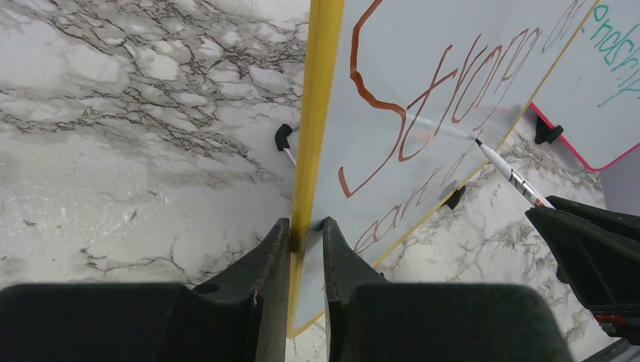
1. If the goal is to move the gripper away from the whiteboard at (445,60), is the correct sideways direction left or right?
left
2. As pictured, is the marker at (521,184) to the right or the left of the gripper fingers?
right
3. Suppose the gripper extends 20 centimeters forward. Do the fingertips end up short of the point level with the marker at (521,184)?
no
